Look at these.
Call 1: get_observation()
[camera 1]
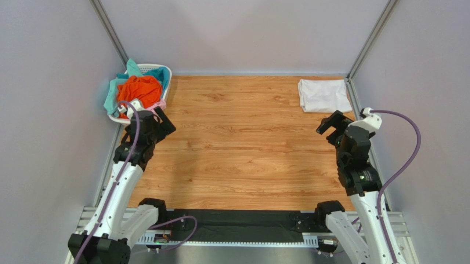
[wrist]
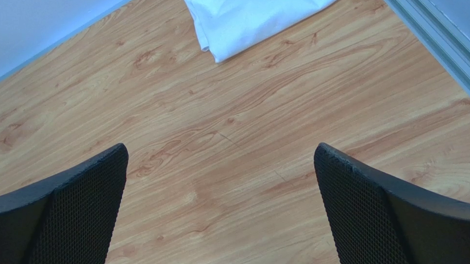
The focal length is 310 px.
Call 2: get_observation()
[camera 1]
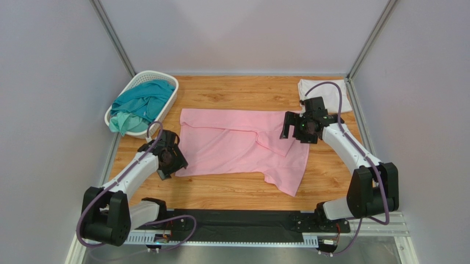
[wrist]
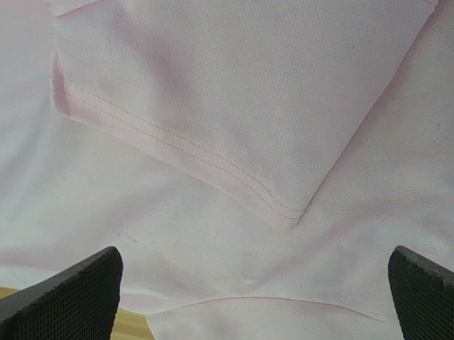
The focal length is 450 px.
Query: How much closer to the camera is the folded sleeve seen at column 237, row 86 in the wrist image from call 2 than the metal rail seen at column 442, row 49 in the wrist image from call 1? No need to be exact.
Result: 165 mm
